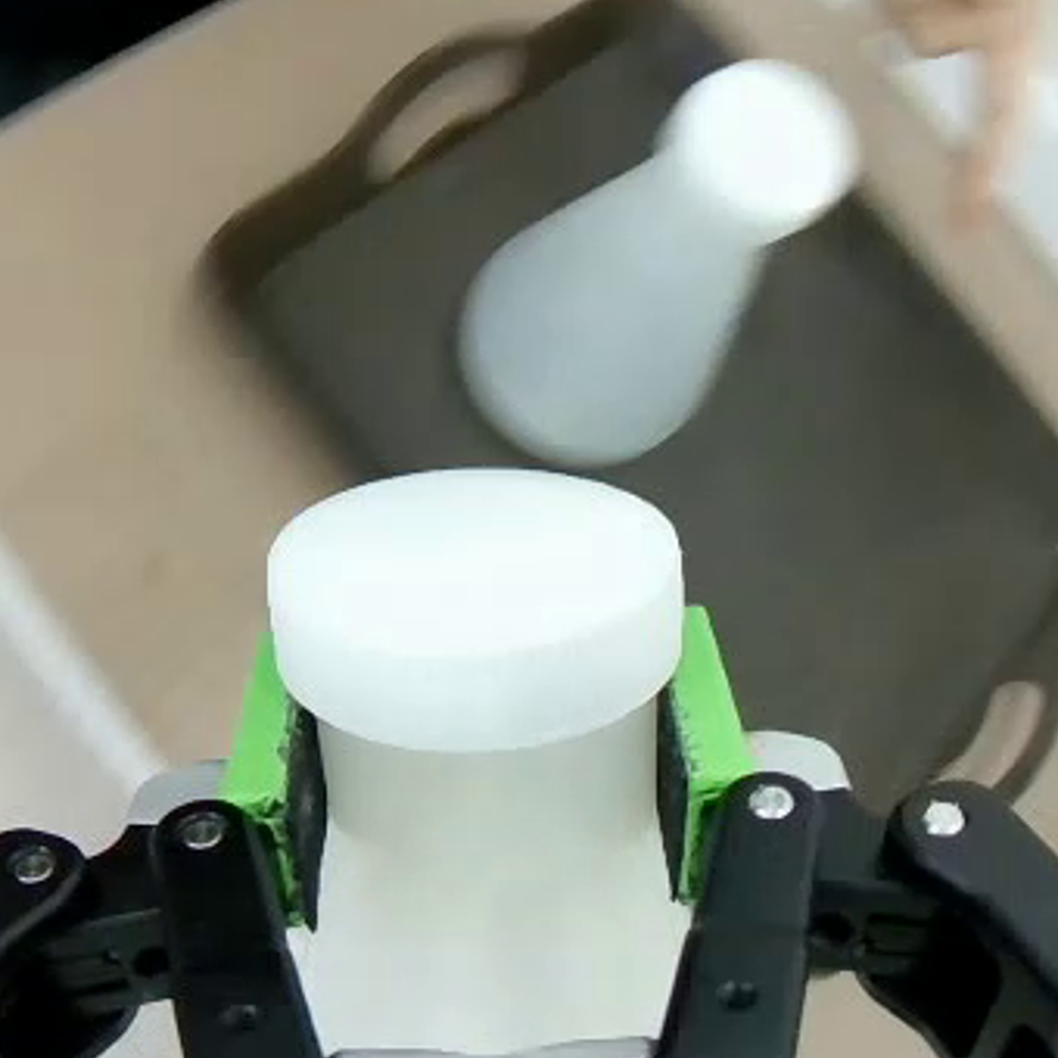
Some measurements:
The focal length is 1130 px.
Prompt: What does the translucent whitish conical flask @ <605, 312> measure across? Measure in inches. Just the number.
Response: 2.8

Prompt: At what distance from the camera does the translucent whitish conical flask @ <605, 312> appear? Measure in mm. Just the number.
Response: 385

